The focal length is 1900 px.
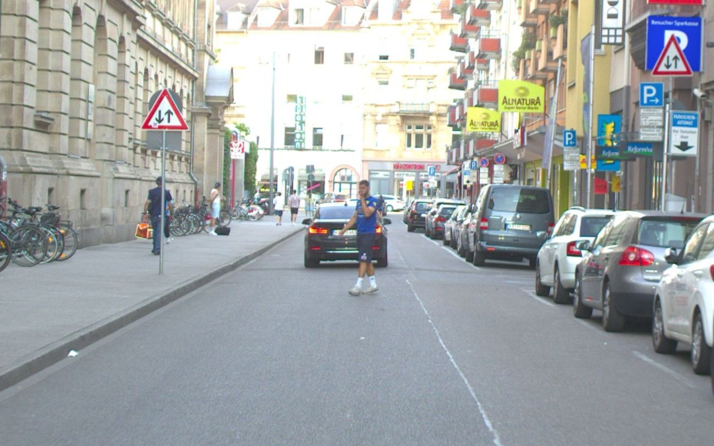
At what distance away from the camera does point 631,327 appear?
22.5 metres

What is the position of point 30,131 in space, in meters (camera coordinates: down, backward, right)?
(-1.90, -39.68, -6.80)

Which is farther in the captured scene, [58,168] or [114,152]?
[114,152]

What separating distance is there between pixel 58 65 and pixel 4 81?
140 inches

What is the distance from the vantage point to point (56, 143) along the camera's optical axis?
41.8m

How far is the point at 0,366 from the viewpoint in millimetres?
15919

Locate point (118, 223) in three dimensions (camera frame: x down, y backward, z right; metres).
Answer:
(0.02, -50.67, -6.34)

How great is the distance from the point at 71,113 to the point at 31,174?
4.02 meters

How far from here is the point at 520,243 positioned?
44.7 m

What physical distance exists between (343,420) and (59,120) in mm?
30208

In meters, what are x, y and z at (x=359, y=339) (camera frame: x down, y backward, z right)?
(1.28, -21.04, 0.03)

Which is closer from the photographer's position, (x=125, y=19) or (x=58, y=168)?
(x=58, y=168)

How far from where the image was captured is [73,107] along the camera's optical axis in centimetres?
4299

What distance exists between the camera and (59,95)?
42.7 m

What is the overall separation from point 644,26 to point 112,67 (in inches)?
552

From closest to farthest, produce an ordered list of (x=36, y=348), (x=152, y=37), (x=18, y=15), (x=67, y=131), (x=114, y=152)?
(x=36, y=348), (x=18, y=15), (x=67, y=131), (x=114, y=152), (x=152, y=37)

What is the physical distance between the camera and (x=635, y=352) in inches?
794

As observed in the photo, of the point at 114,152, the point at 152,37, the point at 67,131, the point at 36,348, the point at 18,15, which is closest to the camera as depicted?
the point at 36,348

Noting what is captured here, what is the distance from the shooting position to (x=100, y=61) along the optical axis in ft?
153

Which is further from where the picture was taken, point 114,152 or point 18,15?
point 114,152

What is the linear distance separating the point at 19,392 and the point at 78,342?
383 centimetres

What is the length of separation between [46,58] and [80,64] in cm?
300

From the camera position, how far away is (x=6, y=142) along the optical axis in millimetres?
39436
